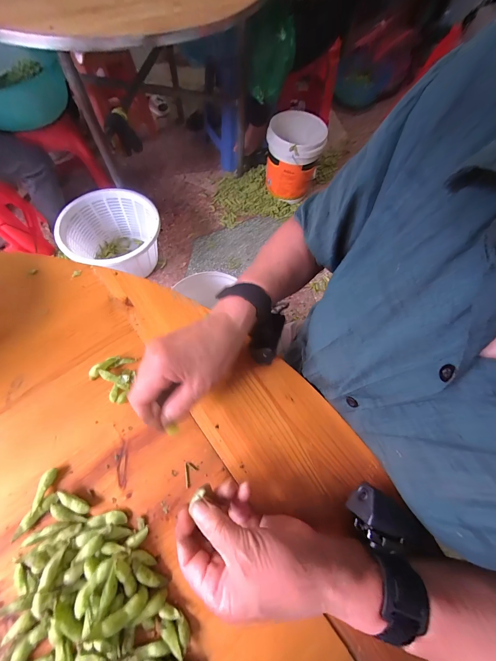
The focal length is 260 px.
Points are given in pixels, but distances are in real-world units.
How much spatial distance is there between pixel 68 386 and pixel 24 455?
78 millimetres

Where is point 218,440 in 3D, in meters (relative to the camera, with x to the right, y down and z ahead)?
(-0.033, 0.123, 0.289)

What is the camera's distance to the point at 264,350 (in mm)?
299

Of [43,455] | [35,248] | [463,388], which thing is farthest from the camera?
[35,248]

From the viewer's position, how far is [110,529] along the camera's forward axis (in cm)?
24.4

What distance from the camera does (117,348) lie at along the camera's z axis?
0.32 metres

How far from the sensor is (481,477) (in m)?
0.17

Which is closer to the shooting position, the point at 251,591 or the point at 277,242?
the point at 251,591

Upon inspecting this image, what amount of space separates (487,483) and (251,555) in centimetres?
16.9

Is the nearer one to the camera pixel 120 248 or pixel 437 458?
pixel 437 458

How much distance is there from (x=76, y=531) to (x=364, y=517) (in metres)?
0.27

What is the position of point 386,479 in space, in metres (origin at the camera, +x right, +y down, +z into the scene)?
(0.149, 0.161, 0.279)

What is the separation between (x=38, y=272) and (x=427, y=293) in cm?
46.2

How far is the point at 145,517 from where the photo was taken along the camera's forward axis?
0.26m

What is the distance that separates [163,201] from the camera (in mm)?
1451

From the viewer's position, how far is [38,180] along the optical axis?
1018 mm

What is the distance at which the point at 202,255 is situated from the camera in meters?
1.32

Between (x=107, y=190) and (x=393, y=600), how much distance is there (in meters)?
1.42

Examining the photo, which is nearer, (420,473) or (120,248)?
(420,473)

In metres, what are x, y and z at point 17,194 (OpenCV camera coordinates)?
(-1.139, -0.672, 1.275)

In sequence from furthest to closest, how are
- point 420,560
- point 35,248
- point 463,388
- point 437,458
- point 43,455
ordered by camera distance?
1. point 35,248
2. point 43,455
3. point 420,560
4. point 437,458
5. point 463,388

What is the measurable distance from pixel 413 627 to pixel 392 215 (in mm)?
301

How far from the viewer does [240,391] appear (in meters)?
0.32
